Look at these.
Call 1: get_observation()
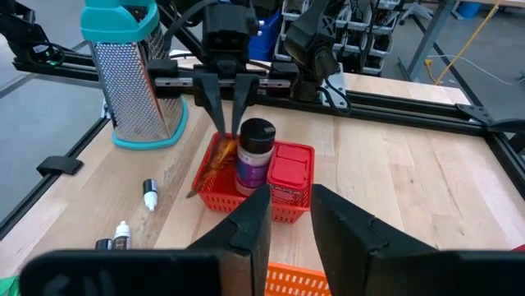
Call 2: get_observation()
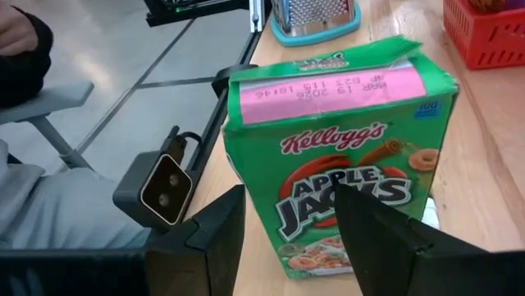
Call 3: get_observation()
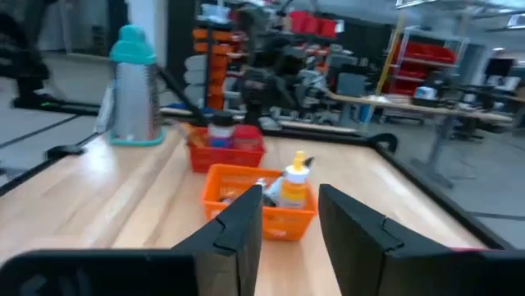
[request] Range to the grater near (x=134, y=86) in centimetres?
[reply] 50.8 centimeters
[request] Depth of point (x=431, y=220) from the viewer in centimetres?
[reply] 45.3 centimeters
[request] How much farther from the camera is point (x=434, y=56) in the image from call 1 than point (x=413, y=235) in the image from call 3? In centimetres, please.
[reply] 279.9 centimeters
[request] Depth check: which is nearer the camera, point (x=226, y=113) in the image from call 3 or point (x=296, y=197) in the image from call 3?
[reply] point (x=296, y=197) in the image from call 3
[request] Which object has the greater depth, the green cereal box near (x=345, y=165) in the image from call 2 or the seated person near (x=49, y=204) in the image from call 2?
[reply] the seated person
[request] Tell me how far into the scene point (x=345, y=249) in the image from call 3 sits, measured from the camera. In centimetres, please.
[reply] 7.9 centimeters
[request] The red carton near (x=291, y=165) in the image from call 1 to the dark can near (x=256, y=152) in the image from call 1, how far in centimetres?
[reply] 4.8 centimeters
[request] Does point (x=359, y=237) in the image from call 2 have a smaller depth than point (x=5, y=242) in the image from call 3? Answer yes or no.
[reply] yes
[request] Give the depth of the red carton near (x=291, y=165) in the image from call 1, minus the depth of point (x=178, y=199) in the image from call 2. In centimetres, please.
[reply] 11.8 centimeters
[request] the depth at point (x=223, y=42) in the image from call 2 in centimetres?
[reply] 246.4 centimeters
